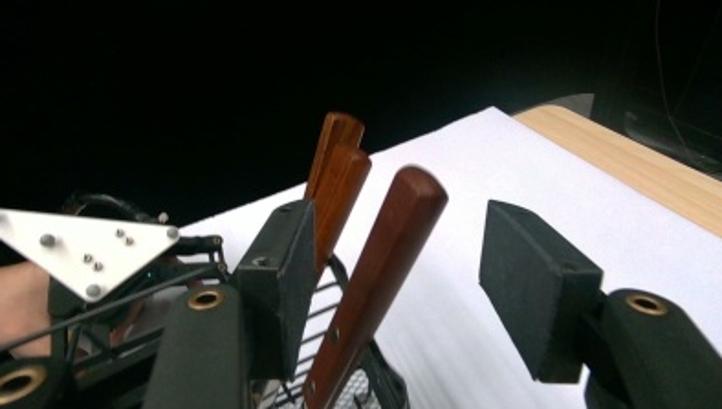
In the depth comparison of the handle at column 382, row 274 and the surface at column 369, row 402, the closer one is the handle at column 382, row 274.
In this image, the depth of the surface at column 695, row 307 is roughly 273mm.
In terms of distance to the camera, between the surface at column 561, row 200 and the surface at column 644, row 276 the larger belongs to the surface at column 561, row 200.
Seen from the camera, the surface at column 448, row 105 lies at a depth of 1195mm.
